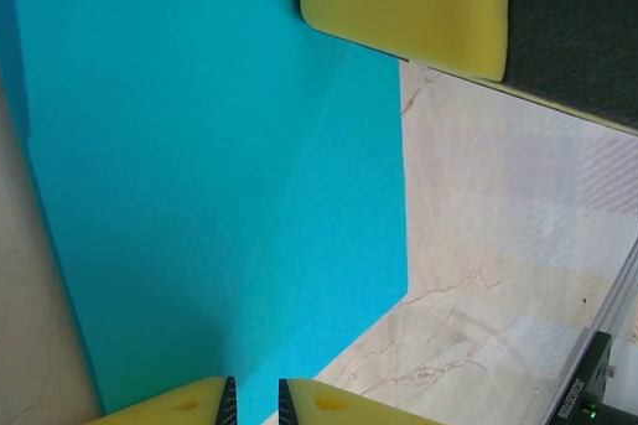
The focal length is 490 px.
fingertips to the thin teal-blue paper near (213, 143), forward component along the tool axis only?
Close to 1.3 cm.
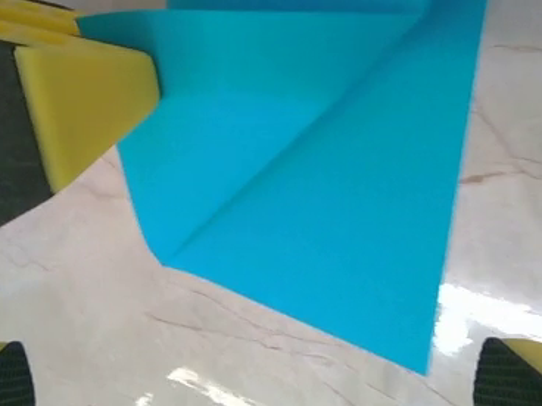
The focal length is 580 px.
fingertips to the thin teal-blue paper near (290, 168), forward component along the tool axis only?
Close to 7.8 cm.
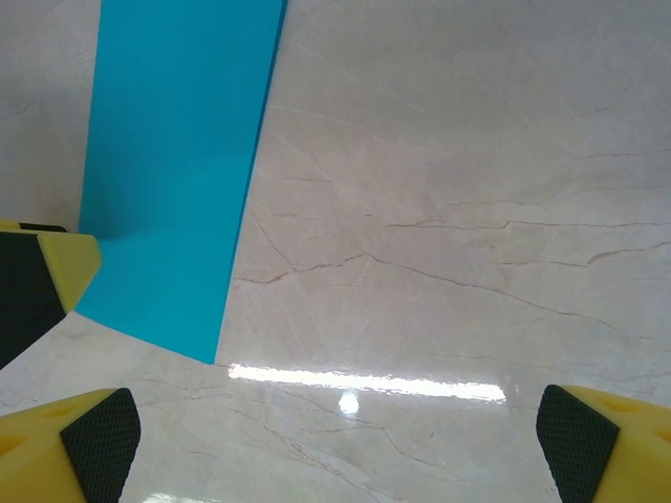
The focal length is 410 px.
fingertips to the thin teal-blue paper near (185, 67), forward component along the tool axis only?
Close to 14.6 cm.
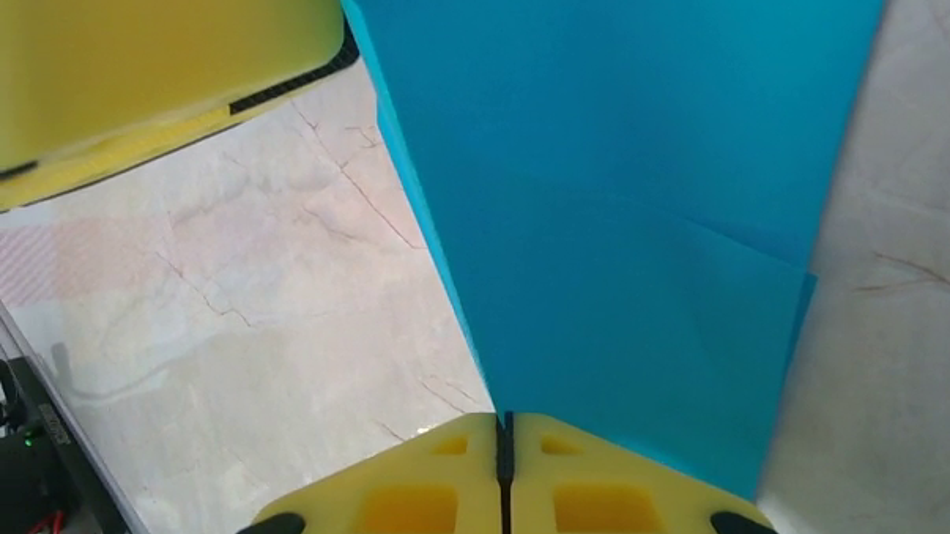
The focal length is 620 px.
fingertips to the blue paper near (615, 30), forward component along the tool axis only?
Close to 2.4 cm.
